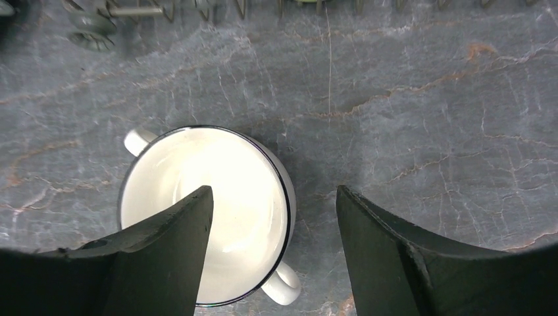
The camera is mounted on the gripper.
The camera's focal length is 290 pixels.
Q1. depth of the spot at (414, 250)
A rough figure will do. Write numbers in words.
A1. Sixty-seven millimetres.

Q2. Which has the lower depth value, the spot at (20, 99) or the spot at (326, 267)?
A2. The spot at (326, 267).

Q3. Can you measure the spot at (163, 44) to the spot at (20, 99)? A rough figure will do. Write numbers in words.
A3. One hundred thirty-nine millimetres.

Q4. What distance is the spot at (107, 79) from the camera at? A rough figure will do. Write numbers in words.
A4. Two hundred thirty-nine millimetres.

